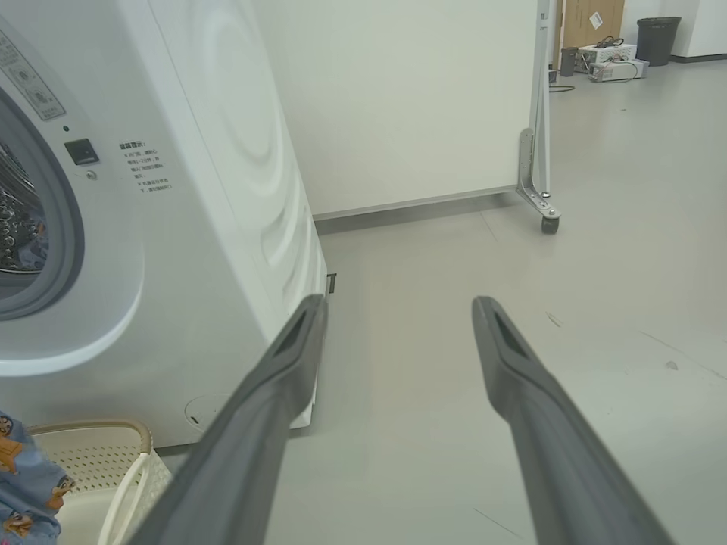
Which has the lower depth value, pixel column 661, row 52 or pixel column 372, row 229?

pixel column 372, row 229

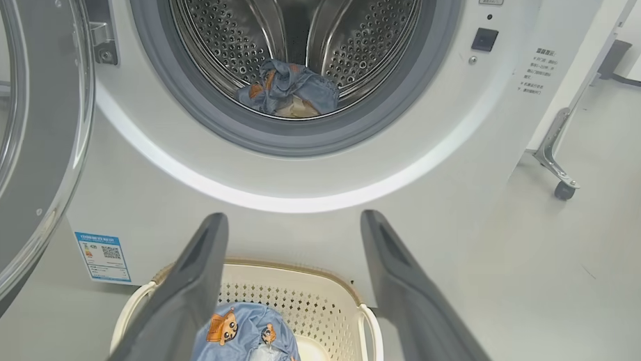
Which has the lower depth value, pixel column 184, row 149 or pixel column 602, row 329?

pixel column 184, row 149

